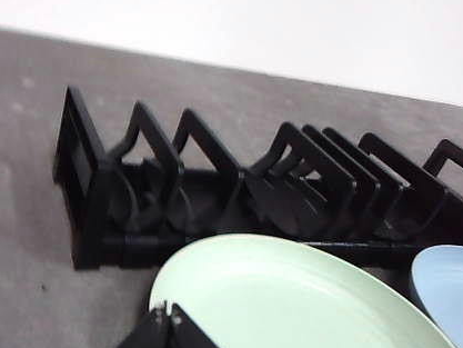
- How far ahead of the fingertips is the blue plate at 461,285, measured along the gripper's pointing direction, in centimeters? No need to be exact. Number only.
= 27
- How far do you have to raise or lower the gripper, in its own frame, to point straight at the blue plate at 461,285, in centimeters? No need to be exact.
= down 13
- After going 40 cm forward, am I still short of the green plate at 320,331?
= No.
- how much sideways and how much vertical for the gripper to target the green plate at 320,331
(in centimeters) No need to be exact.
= right 10, down 12
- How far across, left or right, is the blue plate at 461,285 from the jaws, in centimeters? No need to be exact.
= right 25
